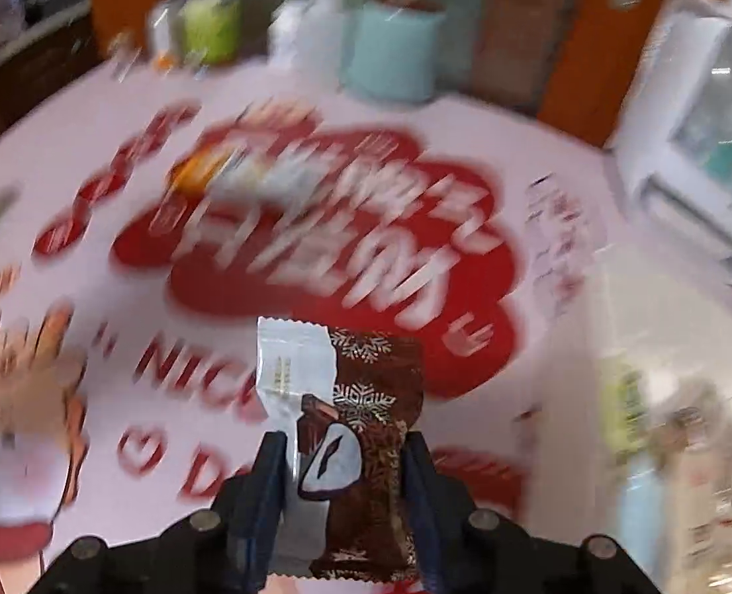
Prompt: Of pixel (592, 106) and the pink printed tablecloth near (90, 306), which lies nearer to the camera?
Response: pink printed tablecloth near (90, 306)

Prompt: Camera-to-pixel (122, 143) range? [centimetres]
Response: 36.8

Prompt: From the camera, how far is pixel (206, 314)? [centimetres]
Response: 25.5

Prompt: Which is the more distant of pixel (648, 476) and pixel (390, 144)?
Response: pixel (390, 144)

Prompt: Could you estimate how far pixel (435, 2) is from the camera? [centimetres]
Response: 38.9

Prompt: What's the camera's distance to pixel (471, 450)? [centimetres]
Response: 22.5

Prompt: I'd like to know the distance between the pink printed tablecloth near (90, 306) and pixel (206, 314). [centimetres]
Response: 9.4

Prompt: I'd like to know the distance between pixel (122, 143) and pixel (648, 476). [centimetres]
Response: 52.9

